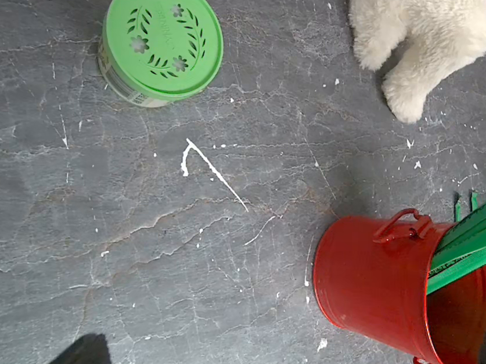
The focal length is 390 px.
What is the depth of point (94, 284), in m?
0.235
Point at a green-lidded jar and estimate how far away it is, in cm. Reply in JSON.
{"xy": [164, 39], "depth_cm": 22.4}
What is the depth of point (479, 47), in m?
0.340
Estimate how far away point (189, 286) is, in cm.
26.7
